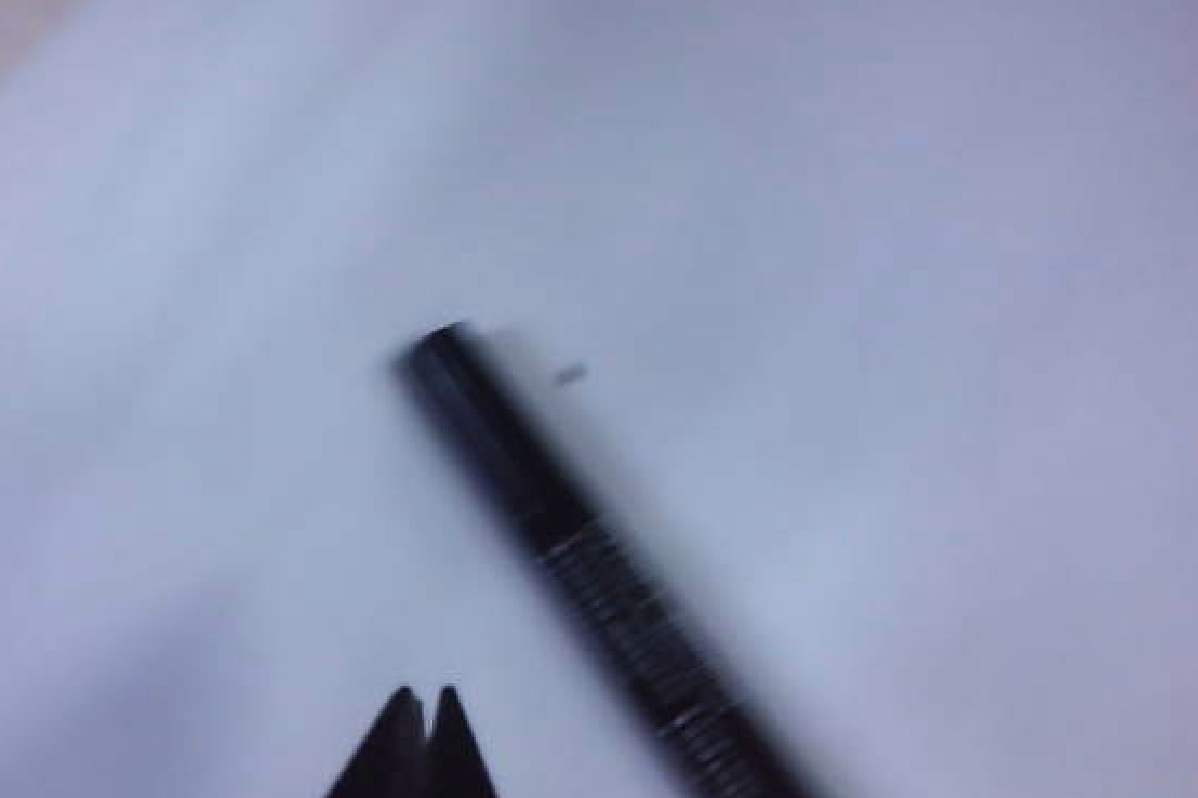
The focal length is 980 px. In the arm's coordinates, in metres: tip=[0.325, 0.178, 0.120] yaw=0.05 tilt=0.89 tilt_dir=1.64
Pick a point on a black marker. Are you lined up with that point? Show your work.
Black marker: pixel (725, 760)
Spot straight below the gripper: (488, 687)
Error right in the image ≈ 0.039 m
Error up in the image ≈ -0.010 m
Image right, in the arm's axes = (cos(yaw), sin(yaw)) = (cos(0.05), sin(0.05)) = (0.999, 0.050)
Image up, in the arm's axes = (-sin(yaw), cos(yaw)) = (-0.050, 0.999)
Move = error right × image right + error up × image up = 0.039 × (0.999, 0.050) + (-0.010) × (-0.050, 0.999) = (0.039, -0.008) m
Goal = tip + move = (0.325, 0.178) + (0.039, -0.008) = (0.364, 0.170) m
Distance to move = √(0.039² + (-0.008)²) = 0.040 m
Lined up (within 0.02 m)? 0.040 ≥ 0.02, so no
